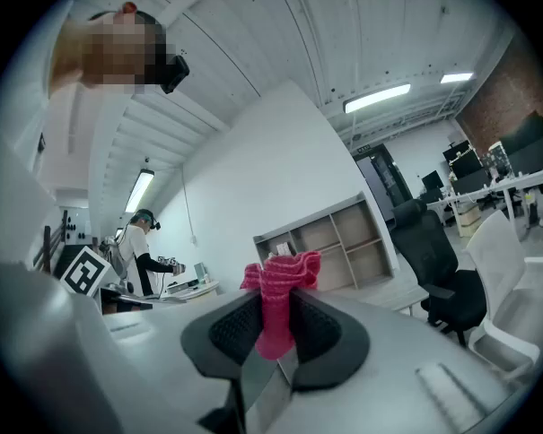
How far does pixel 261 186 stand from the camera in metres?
1.249

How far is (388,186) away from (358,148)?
1.555 meters

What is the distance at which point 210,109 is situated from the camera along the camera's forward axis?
129.0cm

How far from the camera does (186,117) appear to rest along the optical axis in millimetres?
1323

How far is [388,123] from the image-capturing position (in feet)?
7.345

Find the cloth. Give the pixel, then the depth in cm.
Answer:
(278, 291), 9.3 cm

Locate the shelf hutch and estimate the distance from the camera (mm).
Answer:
[326, 247], 908 mm

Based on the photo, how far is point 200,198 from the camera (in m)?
1.643

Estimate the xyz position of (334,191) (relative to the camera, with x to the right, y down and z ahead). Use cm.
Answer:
(47.8, -19.8, 96.9)

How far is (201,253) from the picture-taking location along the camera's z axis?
5.192 feet

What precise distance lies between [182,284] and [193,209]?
97.2cm

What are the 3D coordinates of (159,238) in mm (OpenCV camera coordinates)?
(-2176, 412, 2197)

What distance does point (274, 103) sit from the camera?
126.0cm

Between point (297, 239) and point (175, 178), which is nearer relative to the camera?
point (297, 239)

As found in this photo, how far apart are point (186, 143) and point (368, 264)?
2.555m

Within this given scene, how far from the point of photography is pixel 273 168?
120.9 centimetres

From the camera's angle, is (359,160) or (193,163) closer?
(193,163)

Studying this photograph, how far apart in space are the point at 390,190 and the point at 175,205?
506.6 centimetres

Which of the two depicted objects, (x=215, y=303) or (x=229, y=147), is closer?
(x=215, y=303)
